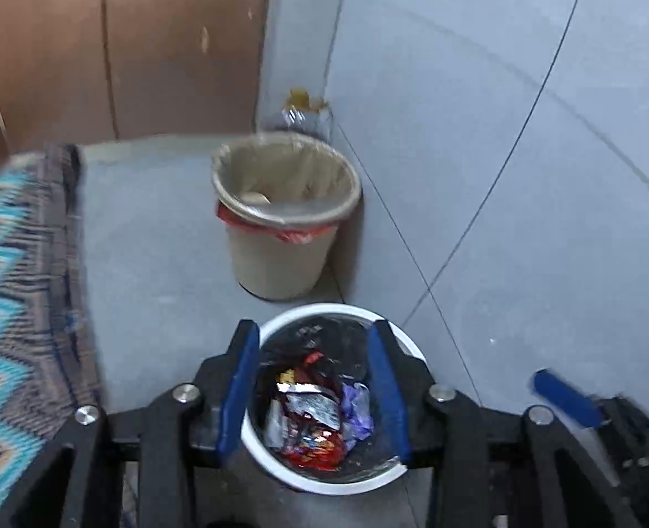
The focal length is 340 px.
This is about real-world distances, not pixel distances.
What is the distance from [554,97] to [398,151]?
289 millimetres

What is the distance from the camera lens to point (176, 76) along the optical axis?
80.1cm

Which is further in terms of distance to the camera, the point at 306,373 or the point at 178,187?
the point at 178,187

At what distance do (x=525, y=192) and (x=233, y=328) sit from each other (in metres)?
0.594

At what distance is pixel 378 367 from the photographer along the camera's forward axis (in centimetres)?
10.5

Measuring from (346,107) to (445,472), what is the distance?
0.708 meters

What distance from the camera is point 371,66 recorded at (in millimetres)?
533

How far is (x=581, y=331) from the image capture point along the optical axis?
0.226m

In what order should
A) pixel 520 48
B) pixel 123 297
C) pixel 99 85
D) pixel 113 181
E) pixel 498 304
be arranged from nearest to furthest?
pixel 520 48
pixel 498 304
pixel 123 297
pixel 99 85
pixel 113 181

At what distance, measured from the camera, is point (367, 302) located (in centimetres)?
66.4

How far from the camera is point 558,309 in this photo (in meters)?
0.250

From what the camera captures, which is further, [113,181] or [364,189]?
[113,181]

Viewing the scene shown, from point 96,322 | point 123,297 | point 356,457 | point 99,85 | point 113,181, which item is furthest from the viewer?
point 113,181

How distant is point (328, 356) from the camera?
49.5 centimetres

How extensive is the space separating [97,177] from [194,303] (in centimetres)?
59.1

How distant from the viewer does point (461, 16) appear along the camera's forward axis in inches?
11.77

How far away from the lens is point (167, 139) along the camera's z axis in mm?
952

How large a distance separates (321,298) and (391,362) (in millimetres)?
690

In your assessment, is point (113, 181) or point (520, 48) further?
point (113, 181)

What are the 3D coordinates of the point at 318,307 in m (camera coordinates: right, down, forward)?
(-0.008, 0.057, 0.450)

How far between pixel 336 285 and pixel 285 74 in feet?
1.739

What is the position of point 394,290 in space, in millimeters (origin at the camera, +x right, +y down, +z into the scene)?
(115, 43, 551)

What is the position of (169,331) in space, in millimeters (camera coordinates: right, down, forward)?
(-319, 145, 646)
